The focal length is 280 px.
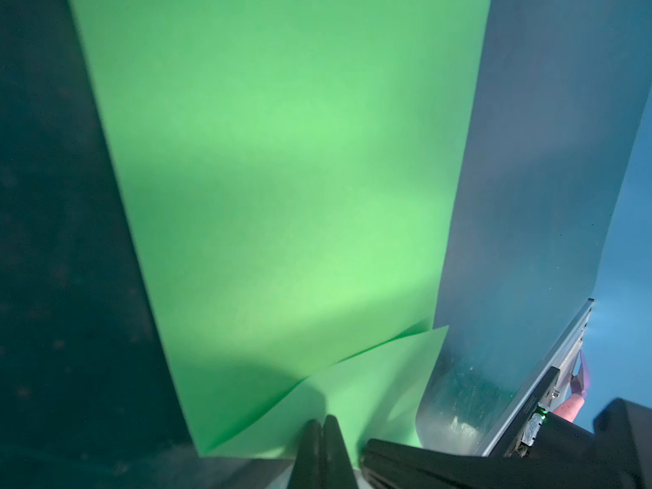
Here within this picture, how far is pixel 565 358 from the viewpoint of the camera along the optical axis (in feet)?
1.346

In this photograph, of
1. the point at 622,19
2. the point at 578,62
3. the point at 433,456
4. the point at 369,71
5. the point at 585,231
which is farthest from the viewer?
the point at 585,231

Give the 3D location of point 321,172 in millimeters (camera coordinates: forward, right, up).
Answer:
(72, -1, 17)

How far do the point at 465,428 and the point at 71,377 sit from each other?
233 millimetres

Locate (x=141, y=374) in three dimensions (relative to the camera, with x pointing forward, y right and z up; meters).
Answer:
(0.055, -0.038, -0.025)

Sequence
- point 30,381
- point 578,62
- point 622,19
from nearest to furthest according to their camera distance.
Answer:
point 30,381 → point 578,62 → point 622,19

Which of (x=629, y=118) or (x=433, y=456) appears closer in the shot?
(x=433, y=456)

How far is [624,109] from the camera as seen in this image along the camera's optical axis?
0.950 ft

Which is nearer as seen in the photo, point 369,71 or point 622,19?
point 369,71

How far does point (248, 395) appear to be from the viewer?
0.073 m

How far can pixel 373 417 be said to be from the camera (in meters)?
0.112

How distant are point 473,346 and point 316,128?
0.163m

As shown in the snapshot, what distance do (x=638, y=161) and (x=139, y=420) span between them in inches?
23.00

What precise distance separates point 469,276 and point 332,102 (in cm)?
11.5

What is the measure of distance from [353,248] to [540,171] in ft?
0.522

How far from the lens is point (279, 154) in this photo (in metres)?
0.064

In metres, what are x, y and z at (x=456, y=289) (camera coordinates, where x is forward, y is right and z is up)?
(0.139, 0.065, -0.021)

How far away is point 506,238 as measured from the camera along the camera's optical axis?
165 mm

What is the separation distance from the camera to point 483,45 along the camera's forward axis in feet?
0.344

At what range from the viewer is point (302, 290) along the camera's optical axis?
0.251 ft

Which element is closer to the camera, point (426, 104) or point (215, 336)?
point (215, 336)

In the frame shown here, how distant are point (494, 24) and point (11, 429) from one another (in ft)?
0.544

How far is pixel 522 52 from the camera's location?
0.417 feet
